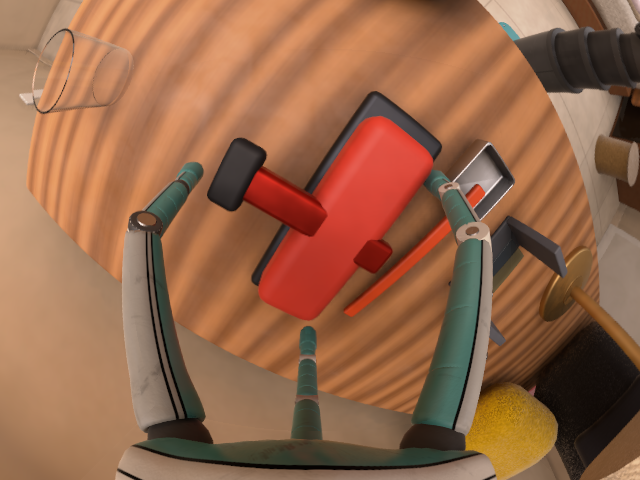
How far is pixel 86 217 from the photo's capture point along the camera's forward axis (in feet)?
0.676

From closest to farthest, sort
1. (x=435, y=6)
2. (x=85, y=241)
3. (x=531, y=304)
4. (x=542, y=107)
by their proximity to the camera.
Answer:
(x=435, y=6), (x=542, y=107), (x=85, y=241), (x=531, y=304)

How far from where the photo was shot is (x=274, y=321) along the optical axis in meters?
0.269

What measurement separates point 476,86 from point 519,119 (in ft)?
0.219

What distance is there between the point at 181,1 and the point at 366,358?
0.469 meters

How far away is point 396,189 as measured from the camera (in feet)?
0.466

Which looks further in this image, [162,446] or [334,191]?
[334,191]

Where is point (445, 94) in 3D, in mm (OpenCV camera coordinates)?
(112, -130, 171)

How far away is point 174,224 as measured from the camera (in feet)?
0.709

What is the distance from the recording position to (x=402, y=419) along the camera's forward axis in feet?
1.638

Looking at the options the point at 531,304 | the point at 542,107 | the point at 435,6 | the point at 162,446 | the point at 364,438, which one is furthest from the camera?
the point at 364,438

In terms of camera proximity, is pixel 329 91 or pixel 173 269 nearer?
pixel 329 91

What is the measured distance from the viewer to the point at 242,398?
33.0 centimetres

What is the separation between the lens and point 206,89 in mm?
166

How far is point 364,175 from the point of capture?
138 mm

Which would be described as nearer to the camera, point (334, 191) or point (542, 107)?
point (334, 191)

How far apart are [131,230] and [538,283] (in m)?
0.460

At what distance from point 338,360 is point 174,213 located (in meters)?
0.285

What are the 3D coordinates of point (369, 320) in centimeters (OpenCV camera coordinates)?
(5.8, 9.5, 27.3)

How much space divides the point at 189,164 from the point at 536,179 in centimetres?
35.0

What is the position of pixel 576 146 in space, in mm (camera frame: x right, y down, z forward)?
(1661, -605, 856)

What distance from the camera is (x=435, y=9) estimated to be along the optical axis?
13.4 centimetres

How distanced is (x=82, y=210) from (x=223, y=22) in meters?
0.271
